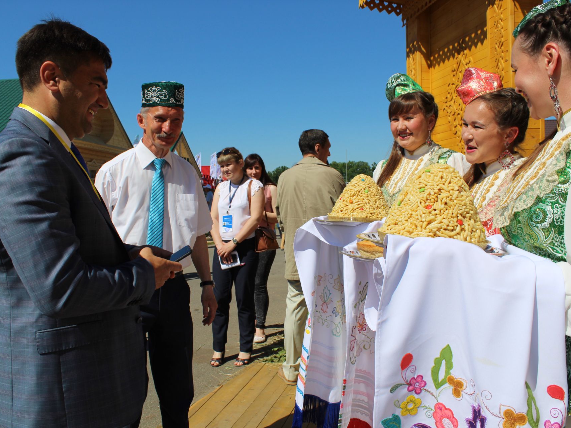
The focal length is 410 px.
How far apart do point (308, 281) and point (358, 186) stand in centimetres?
59

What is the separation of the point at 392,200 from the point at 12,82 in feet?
57.9

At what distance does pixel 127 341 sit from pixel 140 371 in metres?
0.15

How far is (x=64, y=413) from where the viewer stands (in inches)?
53.4

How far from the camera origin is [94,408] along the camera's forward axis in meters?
1.41

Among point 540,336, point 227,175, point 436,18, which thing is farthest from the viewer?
point 436,18

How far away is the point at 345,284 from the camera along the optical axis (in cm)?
183

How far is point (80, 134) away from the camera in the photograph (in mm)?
1647

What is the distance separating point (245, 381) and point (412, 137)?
249 centimetres

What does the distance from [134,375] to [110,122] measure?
688 inches

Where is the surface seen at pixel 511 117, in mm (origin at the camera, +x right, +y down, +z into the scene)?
(1223, -524, 2216)

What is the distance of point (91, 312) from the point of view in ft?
4.46

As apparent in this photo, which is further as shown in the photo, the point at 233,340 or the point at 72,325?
the point at 233,340

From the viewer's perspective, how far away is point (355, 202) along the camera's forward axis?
2213 millimetres

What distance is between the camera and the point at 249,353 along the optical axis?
13.8 feet

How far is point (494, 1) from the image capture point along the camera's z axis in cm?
454

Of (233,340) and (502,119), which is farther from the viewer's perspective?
(233,340)

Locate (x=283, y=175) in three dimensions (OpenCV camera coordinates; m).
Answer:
(-0.02, -0.40, 4.18)

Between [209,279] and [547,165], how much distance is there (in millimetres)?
2073

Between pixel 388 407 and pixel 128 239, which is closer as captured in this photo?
pixel 388 407

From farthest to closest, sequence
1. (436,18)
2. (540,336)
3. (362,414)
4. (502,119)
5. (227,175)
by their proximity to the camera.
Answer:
(436,18), (227,175), (502,119), (362,414), (540,336)

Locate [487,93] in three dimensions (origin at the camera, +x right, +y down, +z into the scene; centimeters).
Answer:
(114, -68, 231)

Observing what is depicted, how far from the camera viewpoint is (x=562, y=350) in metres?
1.17
